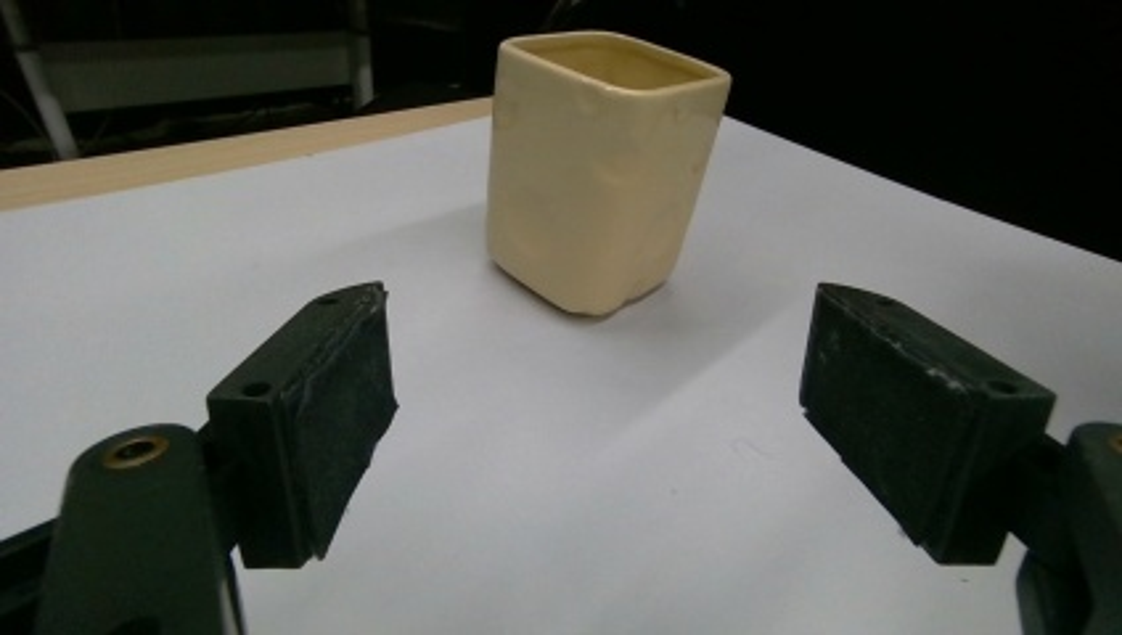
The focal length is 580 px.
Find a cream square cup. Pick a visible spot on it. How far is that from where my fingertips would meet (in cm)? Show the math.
Where the fingertips would meet: pixel (612, 328), depth: about 11.2 cm
Cream square cup: pixel (609, 104), depth: about 21.2 cm
Ahead = object depth - fingertip depth = 21.2 - 11.2 = 10.0 cm
Right of the fingertips: about 0.8 cm
Down from the fingertips: about -8.1 cm
Total distance = sqrt(ahead^2 + right^2 + down^2) = sqrt(10.0^2 + 0.8^2 + (-8.1)^2) = 12.9 cm
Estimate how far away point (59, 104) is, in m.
1.228
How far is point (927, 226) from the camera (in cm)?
43.2
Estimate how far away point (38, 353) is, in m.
0.220
